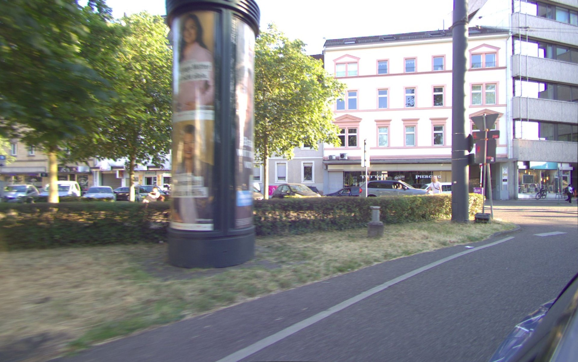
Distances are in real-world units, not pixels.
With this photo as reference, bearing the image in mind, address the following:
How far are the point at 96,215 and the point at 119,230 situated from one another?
20.6 inches

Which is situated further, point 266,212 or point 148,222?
point 266,212

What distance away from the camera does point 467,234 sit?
304 inches

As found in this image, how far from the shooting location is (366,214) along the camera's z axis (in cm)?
882

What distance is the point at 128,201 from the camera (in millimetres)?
6613

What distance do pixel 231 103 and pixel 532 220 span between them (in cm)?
1220

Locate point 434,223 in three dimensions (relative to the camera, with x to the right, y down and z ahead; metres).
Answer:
(4.45, 1.33, 8.90)

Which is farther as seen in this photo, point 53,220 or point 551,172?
point 551,172

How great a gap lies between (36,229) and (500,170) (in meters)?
34.7

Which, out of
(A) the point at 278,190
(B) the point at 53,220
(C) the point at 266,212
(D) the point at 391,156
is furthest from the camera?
(D) the point at 391,156

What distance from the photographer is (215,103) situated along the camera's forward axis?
4.76 m

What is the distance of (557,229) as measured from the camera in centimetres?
904

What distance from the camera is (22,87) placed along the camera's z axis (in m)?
4.42

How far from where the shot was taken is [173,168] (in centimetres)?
501

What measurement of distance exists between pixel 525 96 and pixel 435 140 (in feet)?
27.8

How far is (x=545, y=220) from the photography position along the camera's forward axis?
35.9 ft

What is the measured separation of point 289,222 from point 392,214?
11.9 ft

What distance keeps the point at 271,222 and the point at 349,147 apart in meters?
25.1

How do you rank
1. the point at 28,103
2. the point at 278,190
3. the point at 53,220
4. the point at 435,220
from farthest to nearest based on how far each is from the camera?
the point at 278,190 → the point at 435,220 → the point at 53,220 → the point at 28,103

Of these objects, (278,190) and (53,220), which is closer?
(53,220)

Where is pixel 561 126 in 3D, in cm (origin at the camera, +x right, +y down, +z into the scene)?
(2800, -495, 3029)

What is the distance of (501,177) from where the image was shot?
28.9m

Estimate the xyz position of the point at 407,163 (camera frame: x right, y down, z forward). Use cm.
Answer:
(1235, -138, 3011)
